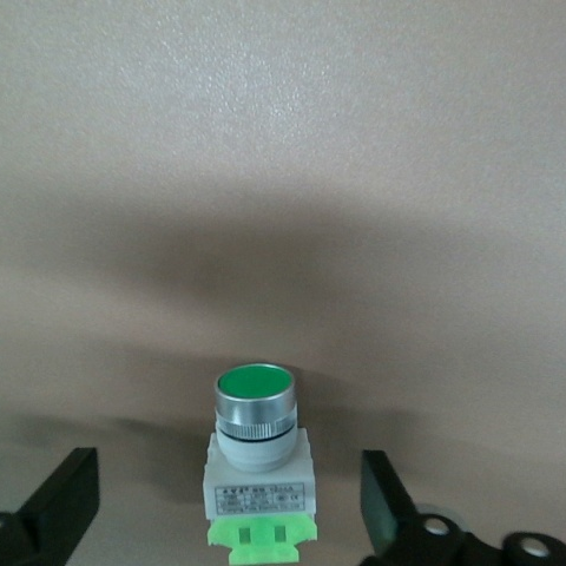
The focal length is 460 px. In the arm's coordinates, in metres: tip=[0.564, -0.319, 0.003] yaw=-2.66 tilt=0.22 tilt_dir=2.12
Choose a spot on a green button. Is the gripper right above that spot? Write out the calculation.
Green button: pixel (256, 460)
Going straight down, the gripper lands at: (230, 460)
Error right in the picture ≈ 0.010 m
Error up in the picture ≈ 0.007 m
Picture right, in the arm's axes = (cos(yaw), sin(yaw)) = (cos(-2.66), sin(-2.66)) = (-0.886, -0.463)
Picture up, in the arm's axes = (-sin(yaw), cos(yaw)) = (0.463, -0.886)
Move = error right × picture right + error up × picture up = 0.010 × (-0.886, -0.463) + 0.007 × (0.463, -0.886) = (-0.006, -0.011) m
Target = tip + move = (0.564, -0.319) + (-0.006, -0.011) = (0.558, -0.330) m
Distance to move = √((-0.006)² + (-0.011)²) = 0.013 m
Lined up (within 0.02 m)? 0.013 < 0.02, so yes
